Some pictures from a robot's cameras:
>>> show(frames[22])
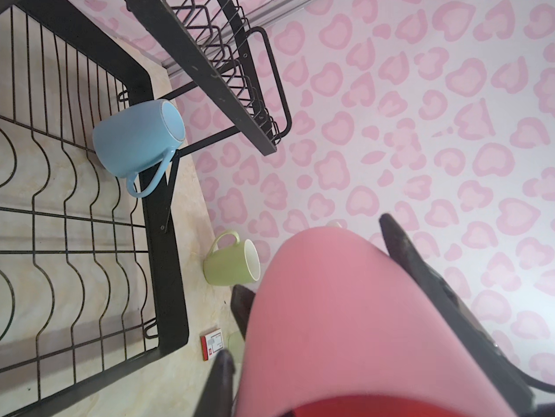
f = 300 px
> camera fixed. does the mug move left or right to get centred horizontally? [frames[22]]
Right.
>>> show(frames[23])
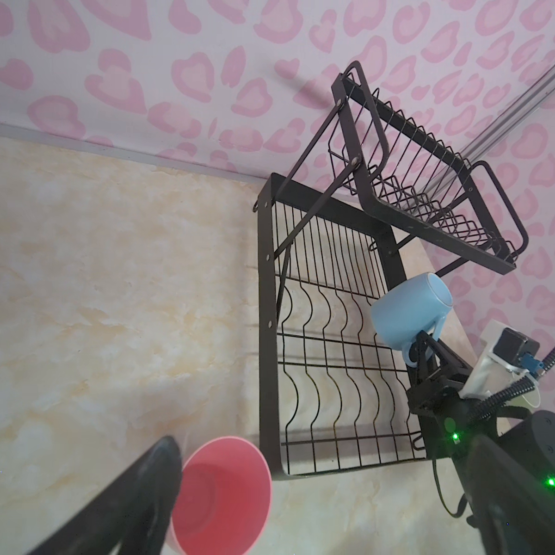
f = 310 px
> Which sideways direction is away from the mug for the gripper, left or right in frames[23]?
Left.
